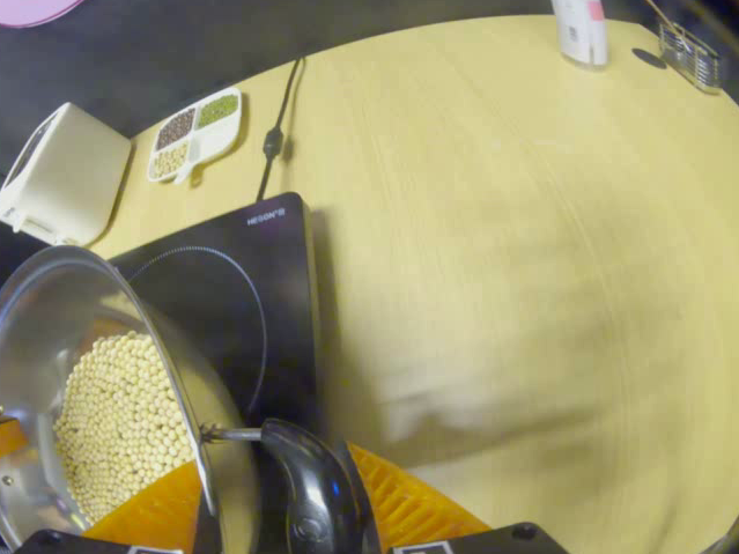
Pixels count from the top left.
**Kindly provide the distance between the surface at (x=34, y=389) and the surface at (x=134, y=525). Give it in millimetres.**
250

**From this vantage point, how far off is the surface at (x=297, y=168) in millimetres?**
378

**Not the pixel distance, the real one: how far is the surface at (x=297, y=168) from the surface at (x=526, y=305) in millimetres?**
273

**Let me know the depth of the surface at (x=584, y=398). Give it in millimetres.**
218

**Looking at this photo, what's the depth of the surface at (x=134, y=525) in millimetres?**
64

